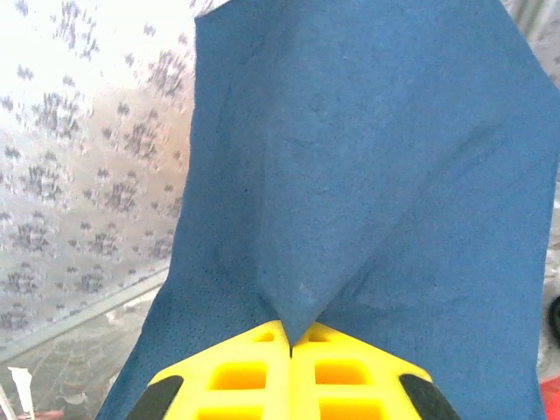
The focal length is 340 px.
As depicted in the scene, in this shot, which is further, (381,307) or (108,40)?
(108,40)

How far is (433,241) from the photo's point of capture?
11.9 centimetres

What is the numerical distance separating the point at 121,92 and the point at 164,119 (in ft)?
0.180

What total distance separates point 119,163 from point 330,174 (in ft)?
1.203

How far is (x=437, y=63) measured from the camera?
13.1cm

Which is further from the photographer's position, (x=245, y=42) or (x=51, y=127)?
(x=51, y=127)

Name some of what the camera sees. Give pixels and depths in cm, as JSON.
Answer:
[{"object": "blue napkin", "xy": [367, 175], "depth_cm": 11.6}]

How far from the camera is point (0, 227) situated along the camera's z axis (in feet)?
1.290

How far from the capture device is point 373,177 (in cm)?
11.7

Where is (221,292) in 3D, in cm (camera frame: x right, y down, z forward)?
(-1.9, 2.5, 10.4)

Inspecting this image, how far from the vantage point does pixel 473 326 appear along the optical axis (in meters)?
0.110

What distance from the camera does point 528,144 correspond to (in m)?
0.134

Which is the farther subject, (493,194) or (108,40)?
(108,40)

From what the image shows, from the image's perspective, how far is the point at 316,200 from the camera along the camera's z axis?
10.7 cm

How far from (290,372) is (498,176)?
11.3cm

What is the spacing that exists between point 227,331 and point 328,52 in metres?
0.100

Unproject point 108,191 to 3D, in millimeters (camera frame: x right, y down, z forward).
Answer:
(-220, -24, 427)

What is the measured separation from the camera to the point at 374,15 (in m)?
0.129
